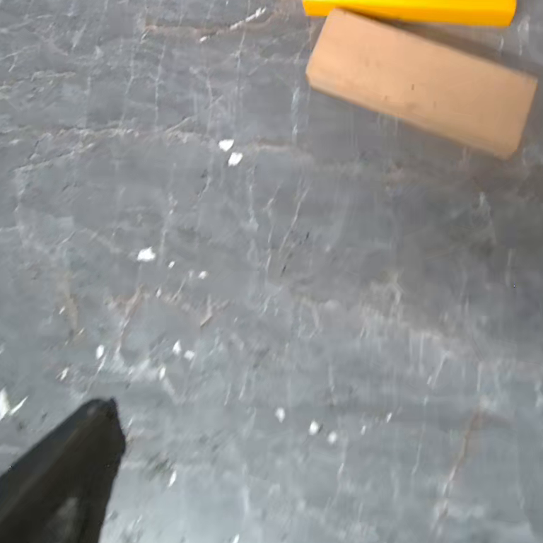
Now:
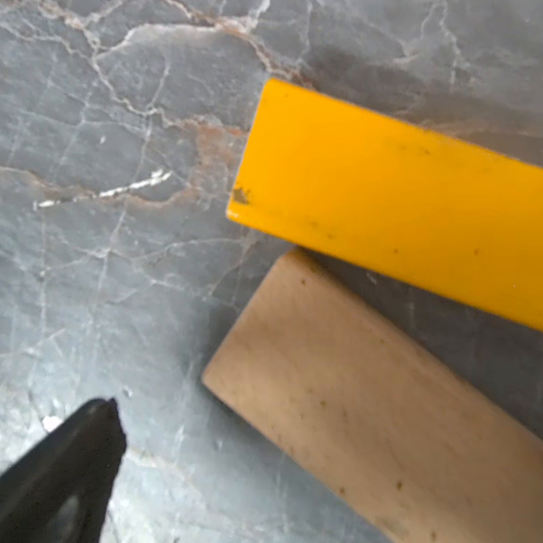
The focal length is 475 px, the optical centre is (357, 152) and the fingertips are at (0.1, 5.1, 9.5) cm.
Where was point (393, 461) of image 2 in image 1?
[407, 77]
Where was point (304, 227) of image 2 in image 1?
out of view
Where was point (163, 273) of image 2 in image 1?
[271, 55]
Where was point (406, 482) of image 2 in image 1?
[415, 85]
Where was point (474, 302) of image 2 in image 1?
[426, 4]
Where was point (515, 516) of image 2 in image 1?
[472, 86]
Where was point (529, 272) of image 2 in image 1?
out of view
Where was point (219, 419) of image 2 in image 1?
[314, 116]
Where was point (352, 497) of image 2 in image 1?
[392, 99]
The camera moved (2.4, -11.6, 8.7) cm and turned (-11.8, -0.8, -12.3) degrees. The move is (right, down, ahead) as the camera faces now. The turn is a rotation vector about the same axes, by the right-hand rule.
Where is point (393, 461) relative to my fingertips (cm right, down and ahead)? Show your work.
Match in image 1: (407, 77)
Lens distortion: small
Corrected for the turn = (407, 77) rotated by (11.8, 0.8, 12.3) degrees = (443, -13)
Parallax in y = -13 - 461 = -474 px
Pixels from centre = -13 - 152 = -165 px
Depth = (focal length * move down - pixels from centre * move ahead) / parallax = (475 * (-11.6) - (-165) * 8.7) / (-474) = (-5510 - (-1435.5)) / (-474) = -4074.5 / (-474) = 8.6 cm
Right of the camera: about 0.7 cm
Down from the camera: about 5.2 cm
Offset = (right, down, depth) - fingertips = (0.7, 5.2, 8.6) - (0.1, 5.1, 9.5) = (0.6, 0.1, -0.9) cm
Between the fingers? yes
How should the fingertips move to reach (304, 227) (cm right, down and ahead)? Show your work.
Match in image 1: out of view, so can't triangulate
Estimated depth: about 9.7 cm
Right of the camera = (x - centre x) * depth / focal length = (304 - 357) * 9.7 / 475 = -1.1 cm
Down from the camera = (y - centre y) * depth / focal length = (227 - 152) * 9.7 / 475 = 1.5 cm
Offset = (right, down, depth) - fingertips = (-1.1, 1.5, 9.7) - (0.1, 5.1, 9.5) = (-1.2, -3.6, 0.2) cm
Between the fingers? no
